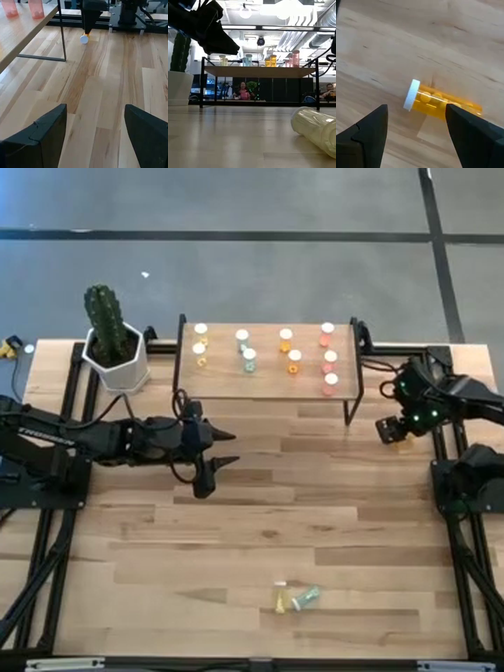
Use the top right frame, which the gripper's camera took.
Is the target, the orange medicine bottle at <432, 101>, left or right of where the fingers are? My answer: right.
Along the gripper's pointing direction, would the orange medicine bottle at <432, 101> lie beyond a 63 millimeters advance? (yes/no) No.
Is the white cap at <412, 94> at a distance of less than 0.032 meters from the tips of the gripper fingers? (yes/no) Yes.
